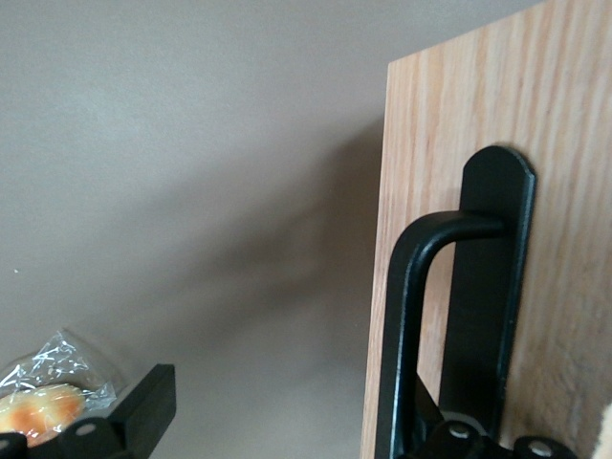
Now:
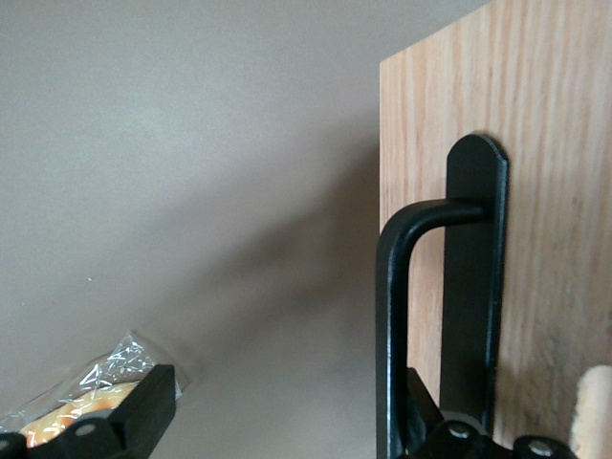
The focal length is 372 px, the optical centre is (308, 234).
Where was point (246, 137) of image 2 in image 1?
[200, 128]
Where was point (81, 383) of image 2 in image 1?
[1, 385]
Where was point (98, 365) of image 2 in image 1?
[19, 366]
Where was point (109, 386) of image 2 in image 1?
[31, 389]
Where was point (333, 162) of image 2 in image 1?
[292, 160]
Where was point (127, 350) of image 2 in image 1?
[56, 350]
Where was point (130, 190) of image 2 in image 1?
[68, 176]
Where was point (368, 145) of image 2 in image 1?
[330, 146]
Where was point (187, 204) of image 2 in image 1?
[132, 195]
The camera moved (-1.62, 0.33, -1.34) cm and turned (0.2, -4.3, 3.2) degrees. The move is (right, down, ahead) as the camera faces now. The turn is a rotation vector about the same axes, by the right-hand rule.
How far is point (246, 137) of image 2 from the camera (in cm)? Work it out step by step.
Match in image 1: (200, 128)
Lens distortion: small
Without the rotation = (200, 128) rotated by (-0.2, 4.3, -3.2) degrees = (224, 137)
Shift in x = 224 − 246 = -22 px
Pixels from centre = 224 − 308 = -84 px
Depth = (focal length × move right − pixels from centre × move ahead) / shift = (372 × (-1.62) − (-84) × (-1.34)) / (-22) = (-602.64 − 112.56) / (-22) = -715.2 / (-22) = 32.5 cm
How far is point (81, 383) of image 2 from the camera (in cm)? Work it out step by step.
Match in image 1: (1, 385)
Lens distortion: small
Without the rotation = (1, 385) rotated by (-0.2, 4.3, -3.2) degrees = (53, 393)
Shift in x = 53 − 81 = -28 px
Pixels from centre = 53 − 308 = -255 px
Depth = (focal length × move right − pixels from centre × move ahead) / shift = (372 × (-1.62) − (-255) × (-1.34)) / (-28) = (-602.64 − 341.7) / (-28) = -944.34 / (-28) = 33.7 cm
